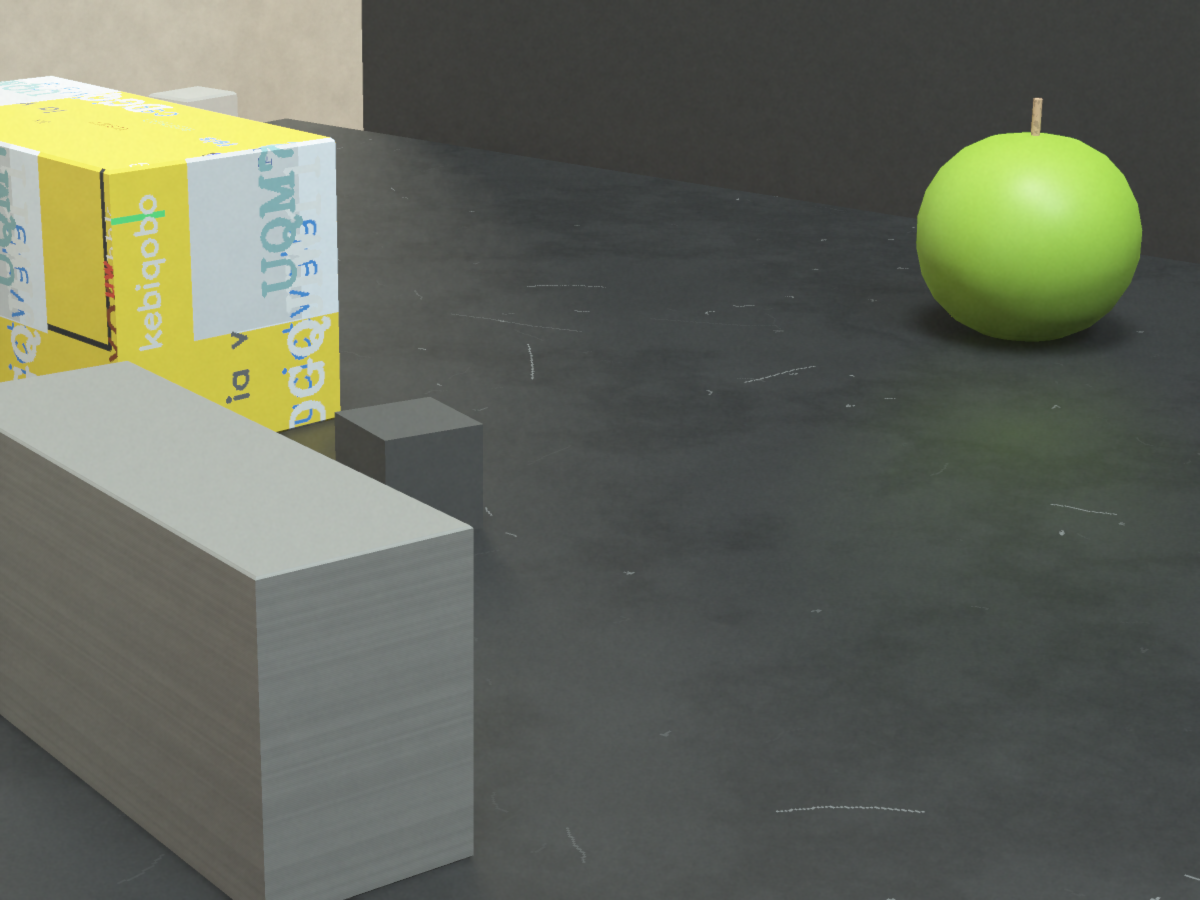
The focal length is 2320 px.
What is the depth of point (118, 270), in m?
0.52
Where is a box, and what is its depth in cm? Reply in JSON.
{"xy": [169, 248], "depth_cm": 53.1}
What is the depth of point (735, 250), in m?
0.76
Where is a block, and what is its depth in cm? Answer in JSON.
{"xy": [417, 453], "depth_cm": 49.1}
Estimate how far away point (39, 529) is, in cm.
38.0
